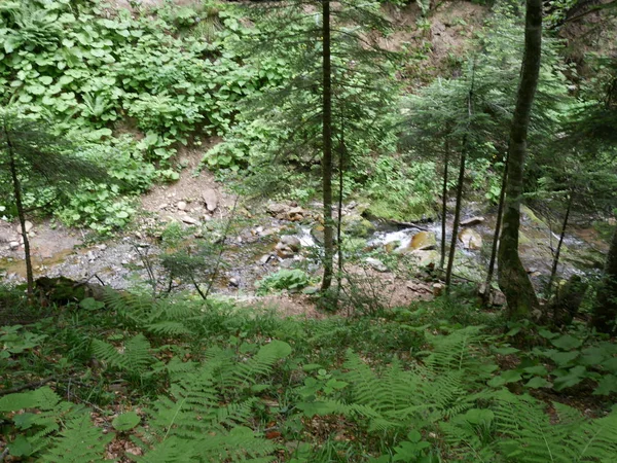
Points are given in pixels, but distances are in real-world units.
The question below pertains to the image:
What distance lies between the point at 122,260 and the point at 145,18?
7895mm

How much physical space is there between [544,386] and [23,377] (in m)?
3.80

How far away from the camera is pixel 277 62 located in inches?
517

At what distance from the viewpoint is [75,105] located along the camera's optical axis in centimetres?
1143

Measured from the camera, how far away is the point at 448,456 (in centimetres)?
246

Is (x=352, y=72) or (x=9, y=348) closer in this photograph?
(x=9, y=348)

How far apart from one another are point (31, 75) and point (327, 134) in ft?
28.9

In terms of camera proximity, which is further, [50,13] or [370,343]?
[50,13]

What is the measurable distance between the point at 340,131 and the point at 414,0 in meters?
12.3

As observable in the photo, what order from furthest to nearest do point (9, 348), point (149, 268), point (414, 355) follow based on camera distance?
point (149, 268) > point (414, 355) > point (9, 348)

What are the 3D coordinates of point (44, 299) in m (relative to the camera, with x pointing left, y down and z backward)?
(3.04, 0.79, -5.11)

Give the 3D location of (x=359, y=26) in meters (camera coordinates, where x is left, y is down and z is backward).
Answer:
(-0.84, -3.38, -7.31)

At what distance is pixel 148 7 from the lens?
13.4 m

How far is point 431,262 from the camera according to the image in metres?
10.2

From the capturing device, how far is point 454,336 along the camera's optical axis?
12.6ft

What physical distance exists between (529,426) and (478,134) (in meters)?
5.80

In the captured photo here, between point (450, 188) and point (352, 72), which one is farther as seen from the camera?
point (450, 188)

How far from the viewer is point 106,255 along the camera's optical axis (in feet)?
31.6

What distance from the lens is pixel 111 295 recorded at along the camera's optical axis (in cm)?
470

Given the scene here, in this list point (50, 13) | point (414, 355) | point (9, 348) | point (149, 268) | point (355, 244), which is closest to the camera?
point (9, 348)

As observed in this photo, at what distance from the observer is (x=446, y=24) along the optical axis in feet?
56.1

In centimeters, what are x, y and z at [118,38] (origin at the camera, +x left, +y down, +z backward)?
(536, -544, -1253)

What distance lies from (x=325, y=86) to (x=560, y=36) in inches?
548
